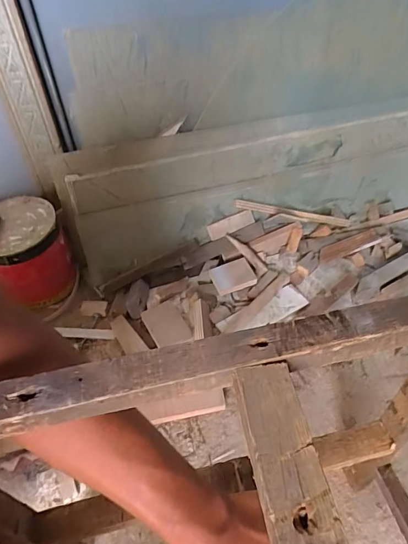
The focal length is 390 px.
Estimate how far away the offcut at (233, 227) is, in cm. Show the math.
Opposite edges: (208, 234), (253, 214)
Actual size ~ 10.3 cm
Apparent size = sqrt((253 - 208)**2 + (234 - 214)**2) = 49 px
Depth = focal length * actual size / apparent size = 390 * 10.3 / 49 = 82.0 cm
